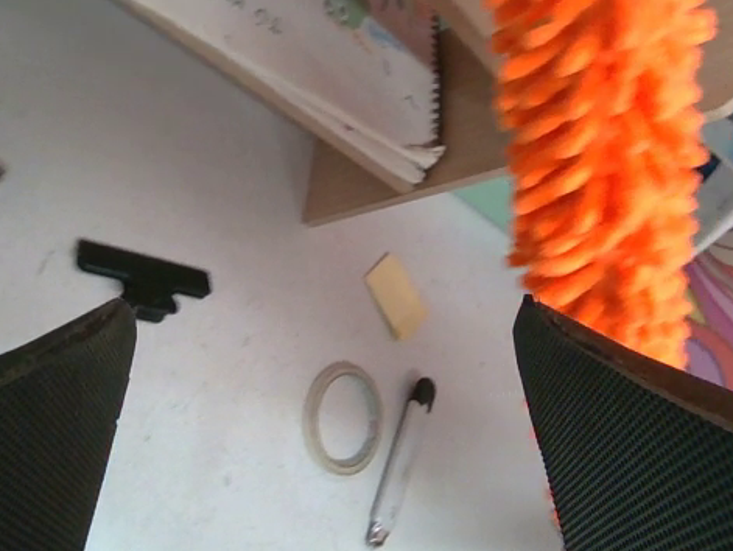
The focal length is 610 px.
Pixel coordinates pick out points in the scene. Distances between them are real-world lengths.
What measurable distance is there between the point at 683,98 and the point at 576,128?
3.5cm

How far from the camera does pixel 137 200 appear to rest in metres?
0.415

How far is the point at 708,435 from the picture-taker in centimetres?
7.7

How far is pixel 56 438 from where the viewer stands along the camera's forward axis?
0.345 ft

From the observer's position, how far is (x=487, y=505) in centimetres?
70.5

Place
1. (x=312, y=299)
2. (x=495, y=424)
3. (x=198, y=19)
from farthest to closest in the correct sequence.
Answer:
(x=495, y=424) → (x=312, y=299) → (x=198, y=19)

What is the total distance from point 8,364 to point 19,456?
0.049 feet

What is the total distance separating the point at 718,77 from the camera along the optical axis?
0.335 metres

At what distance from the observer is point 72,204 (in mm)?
379

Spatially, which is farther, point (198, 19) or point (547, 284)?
point (198, 19)

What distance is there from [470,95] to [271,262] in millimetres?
205

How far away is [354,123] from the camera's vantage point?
0.390m

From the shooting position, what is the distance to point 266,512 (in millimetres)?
468

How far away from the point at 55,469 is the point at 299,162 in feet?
1.511

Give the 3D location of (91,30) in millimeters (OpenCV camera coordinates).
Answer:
(-191, -170, 402)

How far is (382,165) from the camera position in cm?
42.7

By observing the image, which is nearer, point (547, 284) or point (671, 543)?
point (671, 543)

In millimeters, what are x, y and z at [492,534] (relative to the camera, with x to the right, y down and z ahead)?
(139, 288, 705)

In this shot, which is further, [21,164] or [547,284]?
[21,164]

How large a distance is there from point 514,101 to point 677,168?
5.8cm

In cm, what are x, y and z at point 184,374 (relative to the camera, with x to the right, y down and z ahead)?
(-12.8, 6.9, 42.7)

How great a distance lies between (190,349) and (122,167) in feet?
0.448

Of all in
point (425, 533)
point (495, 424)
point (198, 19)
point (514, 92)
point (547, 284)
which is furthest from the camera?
point (495, 424)
